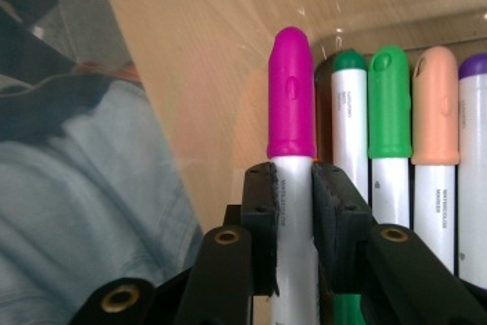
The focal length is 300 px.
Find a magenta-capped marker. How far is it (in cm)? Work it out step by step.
Location: (292, 140)
Endpoints: (269, 91), (313, 91)
Apparent size = 313 - 269 = 44 px
Physical size ≈ 1.5 cm
Distance from the camera = focal length · physical size / apparent size = 300 · 1.5 / 44 = 10.2 cm
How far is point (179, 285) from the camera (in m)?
0.065
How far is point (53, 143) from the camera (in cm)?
25.8
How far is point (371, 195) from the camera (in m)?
0.125
